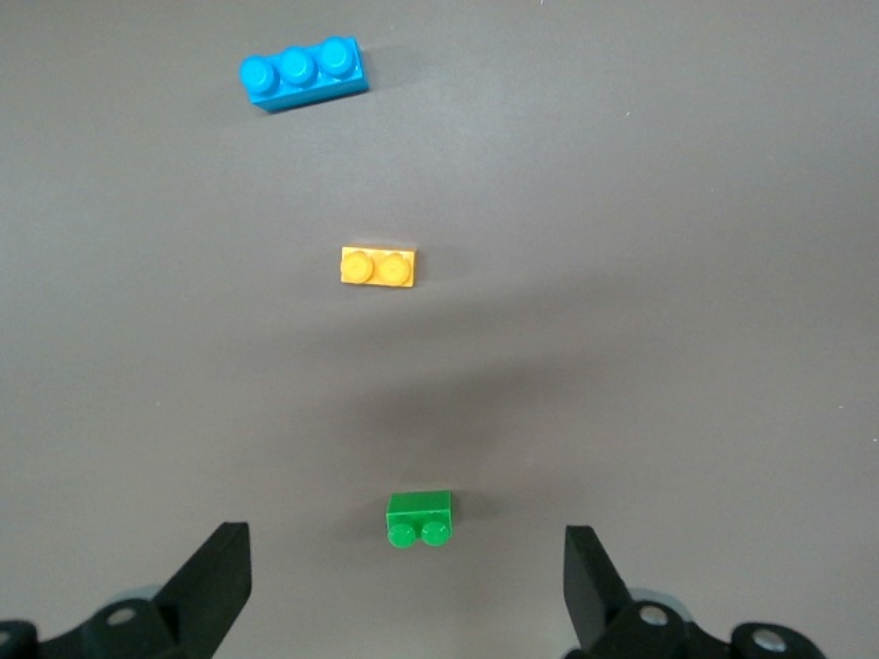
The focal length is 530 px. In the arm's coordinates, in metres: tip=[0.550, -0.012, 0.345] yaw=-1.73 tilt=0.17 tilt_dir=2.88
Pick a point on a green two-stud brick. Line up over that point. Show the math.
Green two-stud brick: pixel (416, 515)
Where the gripper would land: (438, 305)
Error right in the image ≈ -0.026 m
Error up in the image ≈ -0.199 m
Image right, in the arm's axes = (cos(yaw), sin(yaw)) = (cos(-1.73), sin(-1.73)) = (-0.159, -0.987)
Image up, in the arm's axes = (-sin(yaw), cos(yaw)) = (0.987, -0.159)
Move = error right × image right + error up × image up = -0.026 × (-0.159, -0.987) + (-0.199) × (0.987, -0.159) = (-0.192, 0.057) m
New position = tip + move = (0.550, -0.012) + (-0.192, 0.057) = (0.358, 0.045) m
Distance to move = √((-0.192)² + 0.057²) = 0.200 m
Already lined up (within 0.02 m)? 0.200 ≥ 0.02, so no
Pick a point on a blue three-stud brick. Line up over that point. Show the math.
Blue three-stud brick: pixel (297, 76)
Where the gripper would land: (438, 305)
Error right in the image ≈ -0.104 m
Error up in the image ≈ 0.194 m
Image right, in the arm's axes = (cos(yaw), sin(yaw)) = (cos(-1.73), sin(-1.73)) = (-0.159, -0.987)
Image up, in the arm's axes = (-sin(yaw), cos(yaw)) = (0.987, -0.159)
Move = error right × image right + error up × image up = -0.104 × (-0.159, -0.987) + 0.194 × (0.987, -0.159) = (0.208, 0.072) m
New position = tip + move = (0.550, -0.012) + (0.208, 0.072) = (0.758, 0.060) m
Distance to move = √(0.208² + 0.072²) = 0.220 m
Already lined up (within 0.02 m)? 0.220 ≥ 0.02, so no
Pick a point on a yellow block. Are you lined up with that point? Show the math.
Yellow block: pixel (374, 267)
Where the gripper would land: (438, 305)
Error right in the image ≈ -0.054 m
Error up in the image ≈ 0.042 m
Image right, in the arm's axes = (cos(yaw), sin(yaw)) = (cos(-1.73), sin(-1.73)) = (-0.159, -0.987)
Image up, in the arm's axes = (-sin(yaw), cos(yaw)) = (0.987, -0.159)
Move = error right × image right + error up × image up = -0.054 × (-0.159, -0.987) + 0.042 × (0.987, -0.159) = (0.050, 0.047) m
New position = tip + move = (0.550, -0.012) + (0.050, 0.047) = (0.600, 0.035) m
Distance to move = √(0.050² + 0.047²) = 0.069 m
Lined up (within 0.02 m)? 0.069 ≥ 0.02, so no
